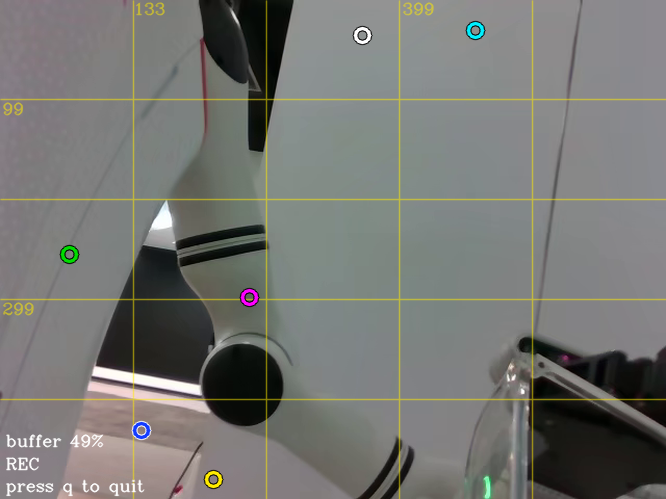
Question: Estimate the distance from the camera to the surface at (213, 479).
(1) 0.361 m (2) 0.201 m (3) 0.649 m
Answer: 3

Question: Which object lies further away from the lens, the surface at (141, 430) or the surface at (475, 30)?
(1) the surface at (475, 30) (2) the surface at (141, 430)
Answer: 2

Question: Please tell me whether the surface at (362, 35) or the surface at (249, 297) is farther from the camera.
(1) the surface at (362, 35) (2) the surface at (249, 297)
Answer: 1

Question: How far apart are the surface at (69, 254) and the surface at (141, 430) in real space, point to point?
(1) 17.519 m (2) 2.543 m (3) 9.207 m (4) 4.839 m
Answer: 2

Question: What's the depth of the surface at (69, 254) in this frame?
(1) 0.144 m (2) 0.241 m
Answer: 2

